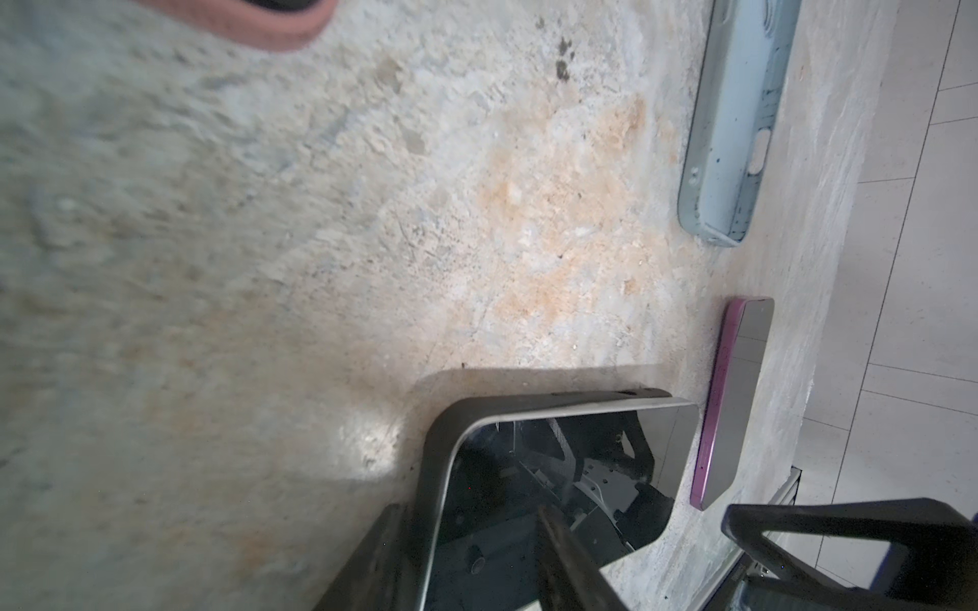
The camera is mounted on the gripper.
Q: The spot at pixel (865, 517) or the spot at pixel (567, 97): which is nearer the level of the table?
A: spot at pixel (567, 97)
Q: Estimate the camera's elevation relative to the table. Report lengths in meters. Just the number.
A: 0.080
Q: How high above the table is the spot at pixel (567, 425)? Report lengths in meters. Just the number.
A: 0.015
